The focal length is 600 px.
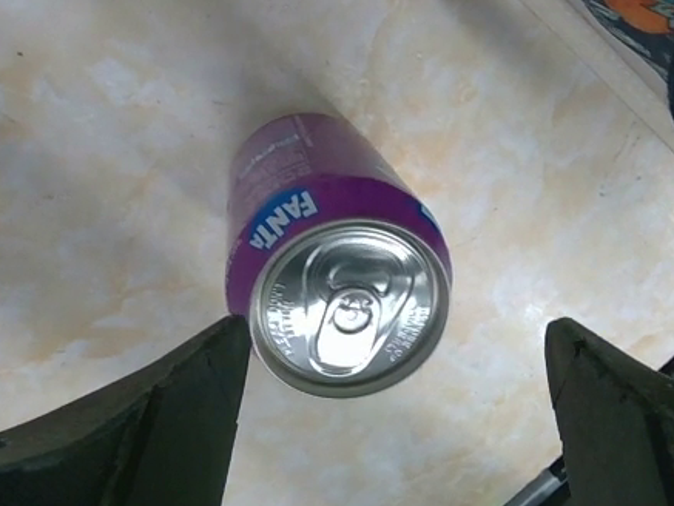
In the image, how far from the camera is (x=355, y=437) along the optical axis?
32.2 centimetres

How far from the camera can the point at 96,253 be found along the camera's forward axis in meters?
0.258

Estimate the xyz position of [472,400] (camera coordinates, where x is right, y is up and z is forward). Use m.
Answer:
(0.075, -0.082, 0.328)

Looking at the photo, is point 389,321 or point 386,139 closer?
point 389,321

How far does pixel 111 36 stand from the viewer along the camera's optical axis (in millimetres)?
227

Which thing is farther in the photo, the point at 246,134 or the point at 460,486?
the point at 460,486

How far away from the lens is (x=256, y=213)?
0.530ft

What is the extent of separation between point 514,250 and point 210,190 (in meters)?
0.148

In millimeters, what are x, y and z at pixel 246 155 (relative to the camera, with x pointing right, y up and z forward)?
(-33, 36, 225)

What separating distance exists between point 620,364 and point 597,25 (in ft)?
0.636

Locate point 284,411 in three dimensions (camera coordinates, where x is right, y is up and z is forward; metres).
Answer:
(-0.026, -0.080, 0.307)

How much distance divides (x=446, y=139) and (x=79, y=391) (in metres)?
0.200

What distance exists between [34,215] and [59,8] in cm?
7.9

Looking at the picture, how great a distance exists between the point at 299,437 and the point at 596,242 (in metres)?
0.184

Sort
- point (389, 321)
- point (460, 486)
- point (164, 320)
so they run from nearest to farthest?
point (389, 321) → point (164, 320) → point (460, 486)

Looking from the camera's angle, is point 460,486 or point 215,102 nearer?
point 215,102

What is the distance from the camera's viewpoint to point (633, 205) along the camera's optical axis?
29.8 cm

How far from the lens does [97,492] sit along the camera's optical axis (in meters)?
0.079

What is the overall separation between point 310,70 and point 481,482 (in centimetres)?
25.8

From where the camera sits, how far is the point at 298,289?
153mm

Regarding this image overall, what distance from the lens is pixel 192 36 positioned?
0.231 meters

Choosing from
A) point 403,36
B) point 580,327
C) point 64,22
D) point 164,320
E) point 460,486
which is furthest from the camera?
point 460,486

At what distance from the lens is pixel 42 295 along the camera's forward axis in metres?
0.261
